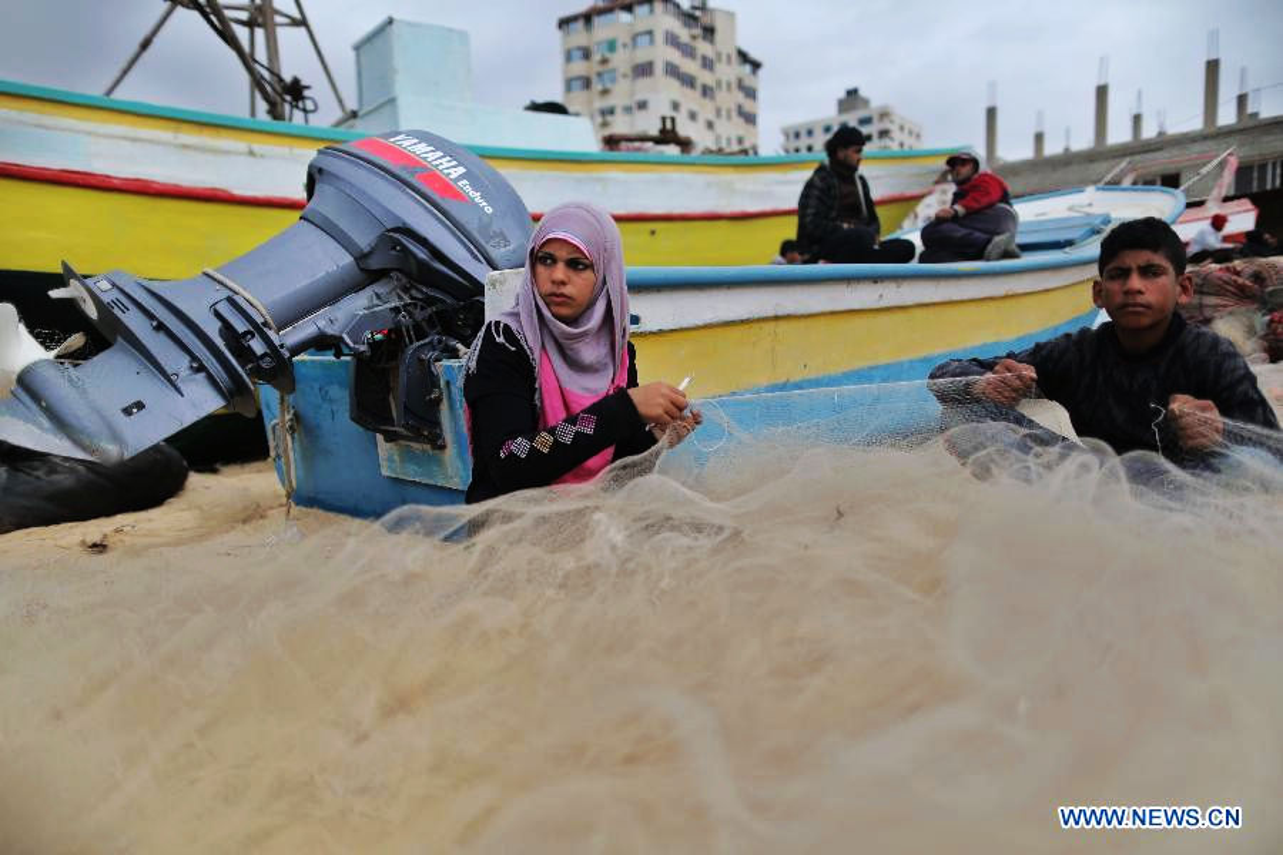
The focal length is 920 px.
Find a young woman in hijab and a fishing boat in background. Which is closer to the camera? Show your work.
Young woman in hijab: pixel (563, 368), depth ≈ 251.5 cm
Fishing boat in background: pixel (754, 344), depth ≈ 385.2 cm
Compare the depths: 251.5 < 385.2
Answer: young woman in hijab
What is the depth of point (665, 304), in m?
3.374
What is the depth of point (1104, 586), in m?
1.554
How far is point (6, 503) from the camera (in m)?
4.024
